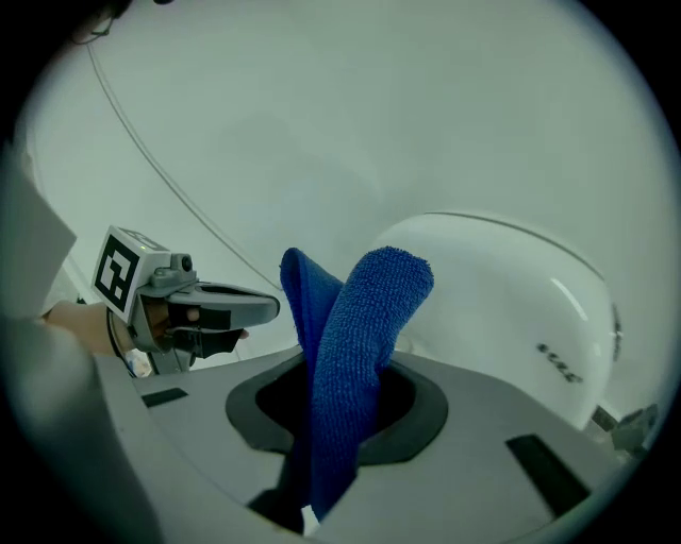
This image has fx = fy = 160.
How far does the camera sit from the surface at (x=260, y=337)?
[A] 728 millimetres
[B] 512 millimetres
A
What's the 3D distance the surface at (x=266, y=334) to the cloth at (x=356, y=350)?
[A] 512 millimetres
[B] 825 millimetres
B
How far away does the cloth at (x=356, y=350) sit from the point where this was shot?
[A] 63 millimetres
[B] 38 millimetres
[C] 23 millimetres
A
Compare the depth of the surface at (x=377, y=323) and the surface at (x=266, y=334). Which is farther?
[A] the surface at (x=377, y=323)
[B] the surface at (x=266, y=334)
B
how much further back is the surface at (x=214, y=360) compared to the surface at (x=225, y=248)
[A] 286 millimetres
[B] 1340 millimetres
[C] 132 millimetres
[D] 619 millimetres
C
